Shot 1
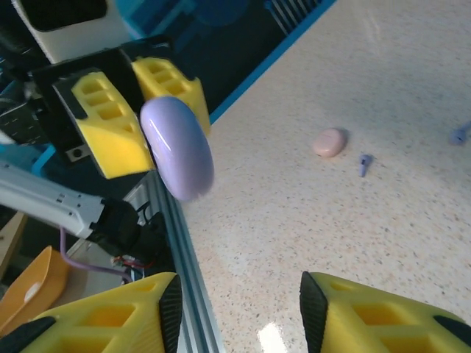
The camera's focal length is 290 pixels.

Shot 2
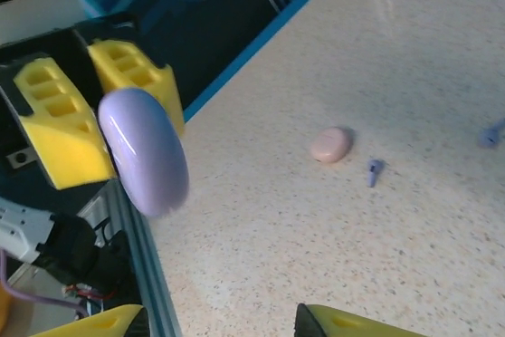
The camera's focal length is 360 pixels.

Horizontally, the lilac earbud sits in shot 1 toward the right.
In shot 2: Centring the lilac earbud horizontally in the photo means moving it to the left.
